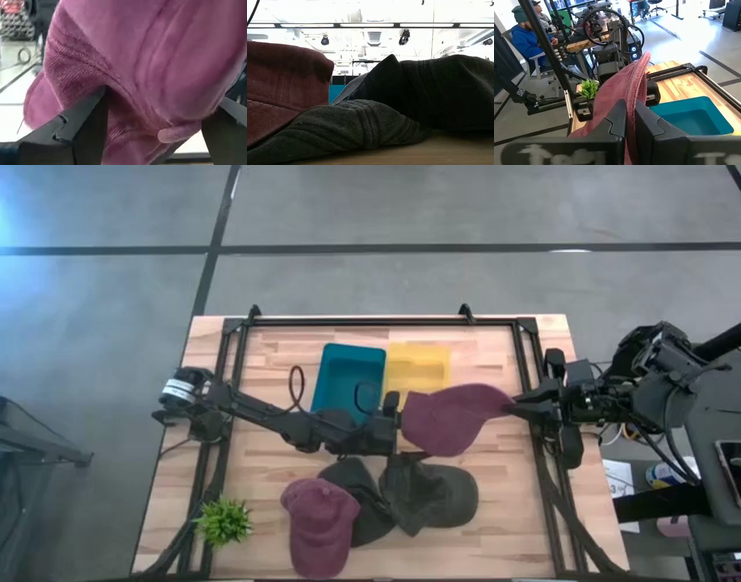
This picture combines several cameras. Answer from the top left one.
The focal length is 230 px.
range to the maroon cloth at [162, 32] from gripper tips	3.7 centimetres
